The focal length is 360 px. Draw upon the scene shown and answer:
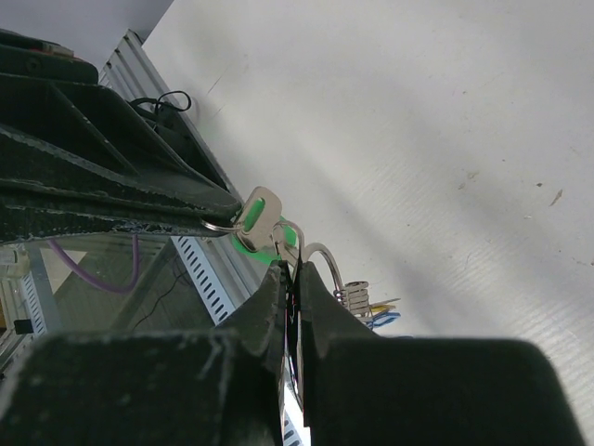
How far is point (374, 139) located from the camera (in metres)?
0.38

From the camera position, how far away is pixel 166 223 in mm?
122

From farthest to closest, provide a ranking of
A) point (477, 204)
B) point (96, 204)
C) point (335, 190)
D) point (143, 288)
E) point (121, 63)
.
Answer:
point (121, 63)
point (143, 288)
point (335, 190)
point (477, 204)
point (96, 204)

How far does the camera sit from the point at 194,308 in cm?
47.4

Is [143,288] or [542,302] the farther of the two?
[143,288]

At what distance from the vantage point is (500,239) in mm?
308

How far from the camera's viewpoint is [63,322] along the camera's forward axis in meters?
0.62

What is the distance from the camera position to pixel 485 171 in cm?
32.1

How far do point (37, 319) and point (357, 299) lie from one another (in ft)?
2.12

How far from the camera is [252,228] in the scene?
0.438ft

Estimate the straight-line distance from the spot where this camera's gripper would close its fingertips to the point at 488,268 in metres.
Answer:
0.23

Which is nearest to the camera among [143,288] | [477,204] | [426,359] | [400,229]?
[426,359]

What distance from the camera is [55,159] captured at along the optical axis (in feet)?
0.34

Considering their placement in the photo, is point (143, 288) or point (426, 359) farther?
point (143, 288)

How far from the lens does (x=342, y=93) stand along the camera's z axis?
40.8 cm

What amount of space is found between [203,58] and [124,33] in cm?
23.2

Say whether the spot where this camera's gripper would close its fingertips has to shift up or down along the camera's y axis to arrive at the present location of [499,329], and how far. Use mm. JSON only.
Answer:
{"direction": "down", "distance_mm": 69}

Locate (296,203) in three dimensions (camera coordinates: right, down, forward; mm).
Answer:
(-2, -26, 416)

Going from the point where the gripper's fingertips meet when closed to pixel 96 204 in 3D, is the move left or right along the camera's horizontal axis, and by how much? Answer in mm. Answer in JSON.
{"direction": "left", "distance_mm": 62}

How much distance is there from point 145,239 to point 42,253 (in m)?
0.34

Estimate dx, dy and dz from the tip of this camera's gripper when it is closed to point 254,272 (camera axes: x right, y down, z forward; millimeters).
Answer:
(-51, 39, 284)

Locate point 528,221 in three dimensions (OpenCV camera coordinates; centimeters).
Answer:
(19.3, -0.3, 29.9)

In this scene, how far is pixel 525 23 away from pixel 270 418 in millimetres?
399

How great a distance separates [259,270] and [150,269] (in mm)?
198

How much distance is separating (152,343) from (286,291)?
0.246ft

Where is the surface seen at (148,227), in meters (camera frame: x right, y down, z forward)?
(-0.050, 0.001, 0.121)

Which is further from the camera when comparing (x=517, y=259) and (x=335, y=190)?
(x=335, y=190)
